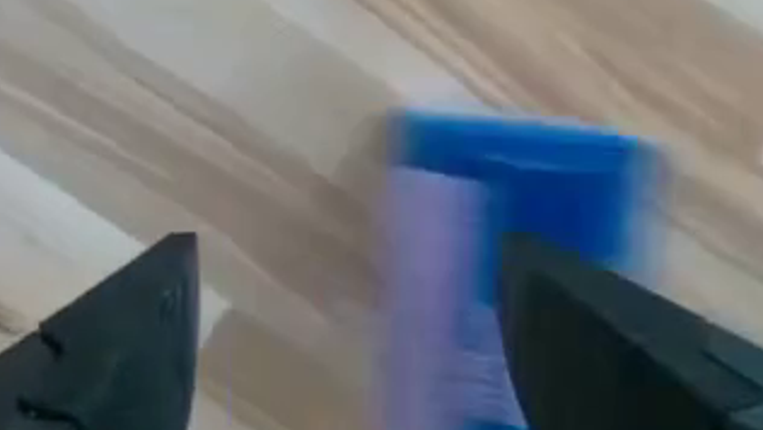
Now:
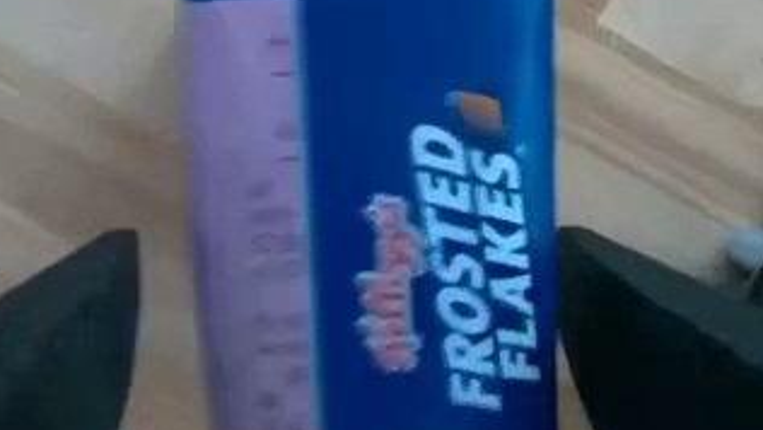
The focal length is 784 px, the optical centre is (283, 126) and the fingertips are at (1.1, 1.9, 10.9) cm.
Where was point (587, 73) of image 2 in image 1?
[745, 201]
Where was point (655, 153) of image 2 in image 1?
out of view
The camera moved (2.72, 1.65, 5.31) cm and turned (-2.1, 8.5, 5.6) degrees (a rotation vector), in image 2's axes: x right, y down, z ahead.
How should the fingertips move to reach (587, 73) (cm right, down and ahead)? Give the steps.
Match in image 1: (745, 201)
Lens distortion: small
With the camera's turn undone = (745, 201) rotated by (2.1, -8.5, -5.6) degrees = (603, 131)
Disparity in y = 131 − 73 = 58 px
Pixels from centre = 131 − 126 = 5 px
Depth = (focal length × move down − pixels from centre × move ahead) / disparity = (784 × 1.65 − 5 × 5.31) / 58 = (1293.6 − 26.55) / 58 = 1267.05 / 58 = 21.8 cm
Right of the camera = (x − centre x) × depth / focal length = (587 − 283) × 21.8 / 784 = 8.5 cm
Down from the camera = (y − centre y) × depth / focal length = (73 − 126) × 21.8 / 784 = -1.5 cm
From the fingertips = (right, down, depth) − fingertips = (8.5, -1.5, 21.8) − (1.1, 1.9, 10.9) = (7.4, -3.4, 10.9) cm
Between the fingers? no
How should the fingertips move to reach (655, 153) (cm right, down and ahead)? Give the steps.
Match in image 1: out of view, so can't triangulate
Depth ≈ 21.7 cm
Right of the camera = (x − centre x) × depth / focal length = (655 − 283) × 21.7 / 784 = 10.3 cm
Down from the camera = (y − centre y) × depth / focal length = (153 − 126) × 21.7 / 784 = 0.7 cm
From the fingertips = (right, down, depth) − fingertips = (10.3, 0.7, 21.7) − (1.1, 1.9, 10.9) = (9.2, -1.2, 10.8) cm
Between the fingers? no
